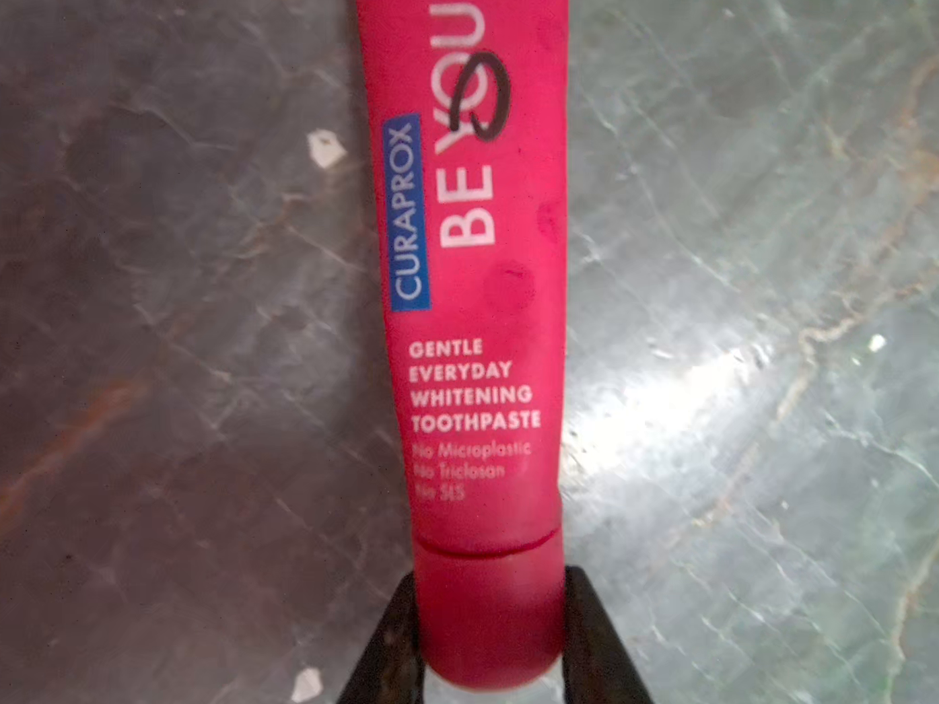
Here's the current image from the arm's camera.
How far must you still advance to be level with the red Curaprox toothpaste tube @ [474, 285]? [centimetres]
1.2 centimetres
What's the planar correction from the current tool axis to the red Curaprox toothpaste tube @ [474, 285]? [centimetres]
0.3 centimetres to the left and 6.0 centimetres up
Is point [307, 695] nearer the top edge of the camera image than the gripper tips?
no
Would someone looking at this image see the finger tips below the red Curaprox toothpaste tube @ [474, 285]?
yes
